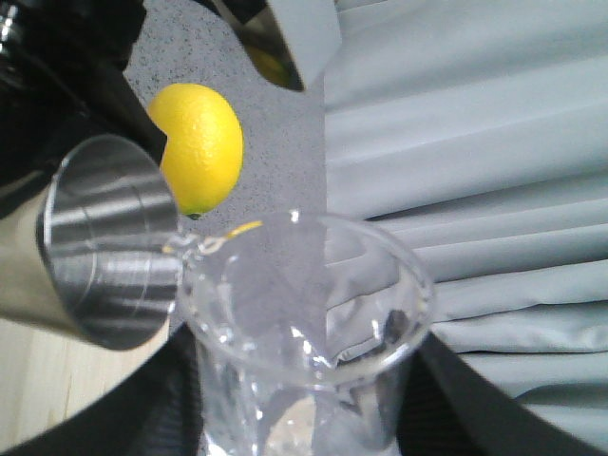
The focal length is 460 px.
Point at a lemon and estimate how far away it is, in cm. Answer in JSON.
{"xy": [201, 163], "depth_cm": 28.0}
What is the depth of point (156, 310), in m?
0.118
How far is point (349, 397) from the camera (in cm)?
8.4
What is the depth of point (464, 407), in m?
0.074
